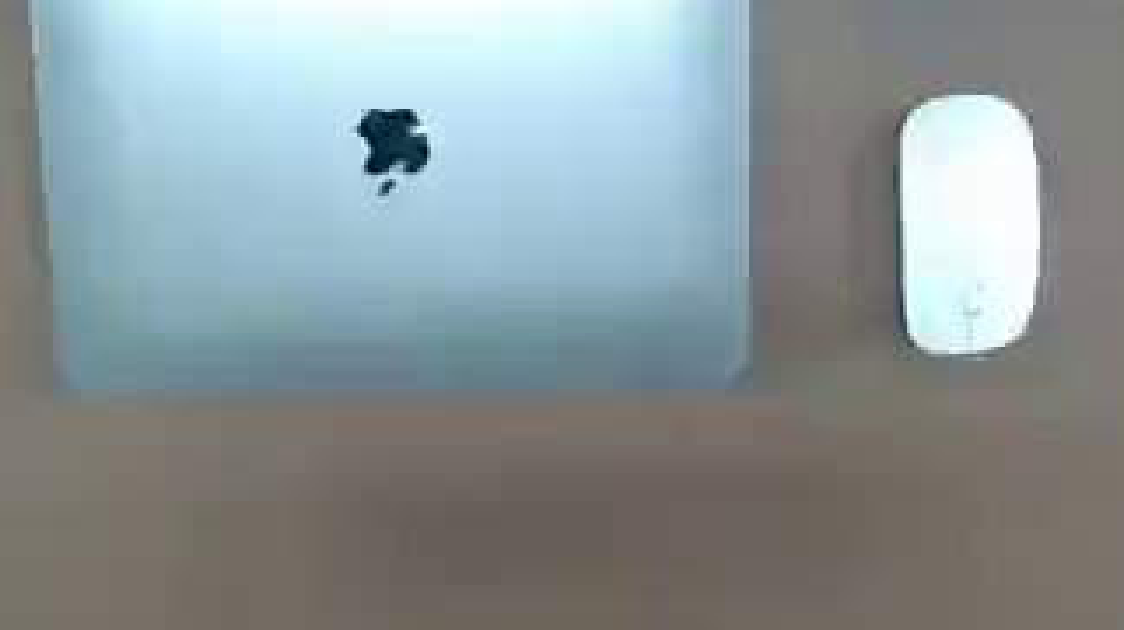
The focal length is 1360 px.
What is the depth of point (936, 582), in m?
0.620
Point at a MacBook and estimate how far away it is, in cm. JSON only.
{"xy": [386, 138], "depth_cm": 58.3}
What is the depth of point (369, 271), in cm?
59.3
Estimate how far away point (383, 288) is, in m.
0.594
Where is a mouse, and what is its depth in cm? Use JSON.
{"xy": [971, 225], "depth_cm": 57.9}
